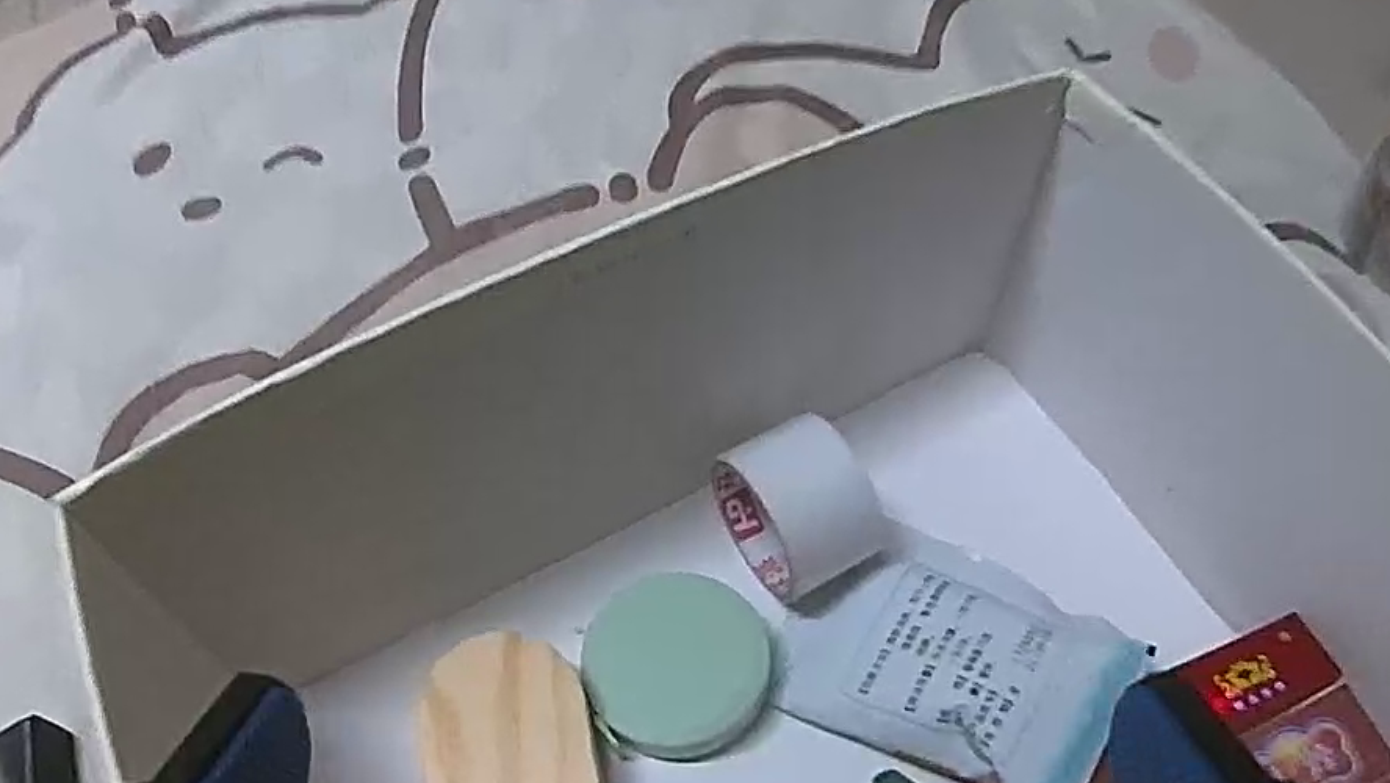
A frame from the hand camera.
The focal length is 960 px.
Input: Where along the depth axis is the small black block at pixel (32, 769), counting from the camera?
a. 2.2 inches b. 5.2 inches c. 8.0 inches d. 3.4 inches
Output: c
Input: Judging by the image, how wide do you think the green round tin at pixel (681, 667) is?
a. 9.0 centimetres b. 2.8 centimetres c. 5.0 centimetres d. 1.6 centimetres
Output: c
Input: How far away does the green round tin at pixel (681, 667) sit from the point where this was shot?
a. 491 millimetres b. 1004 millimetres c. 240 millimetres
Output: c
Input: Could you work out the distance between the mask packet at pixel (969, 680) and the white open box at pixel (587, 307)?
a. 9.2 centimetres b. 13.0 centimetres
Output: b
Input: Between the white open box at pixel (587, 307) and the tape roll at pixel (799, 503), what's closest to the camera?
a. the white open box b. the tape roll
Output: a
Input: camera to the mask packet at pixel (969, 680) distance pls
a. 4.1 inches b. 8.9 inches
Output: b
